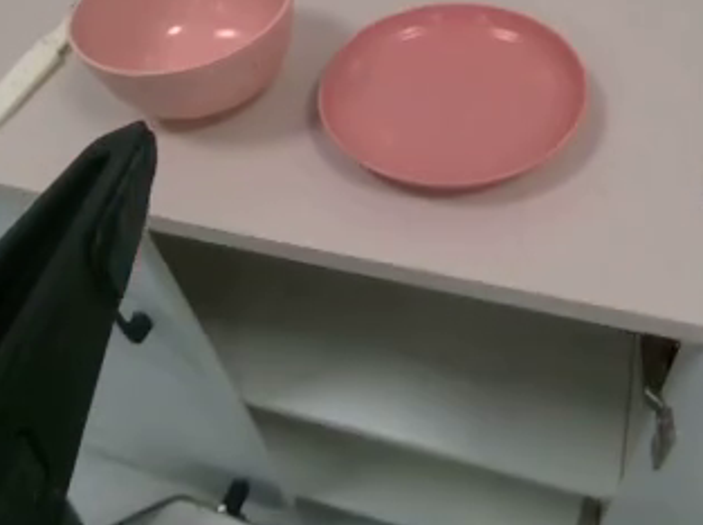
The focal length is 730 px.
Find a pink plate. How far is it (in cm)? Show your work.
Location: (454, 84)
Opposite edges: (320, 96), (585, 96)
Apparent span = 585 - 320 = 265 px
Actual span ≈ 16.8 cm
Distance from the camera = focal length × actual span / apparent span = 730 × 16.8 / 265 = 46.3 cm
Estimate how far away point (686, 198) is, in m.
0.408
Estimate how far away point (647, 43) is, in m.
0.492
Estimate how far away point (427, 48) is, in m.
0.507
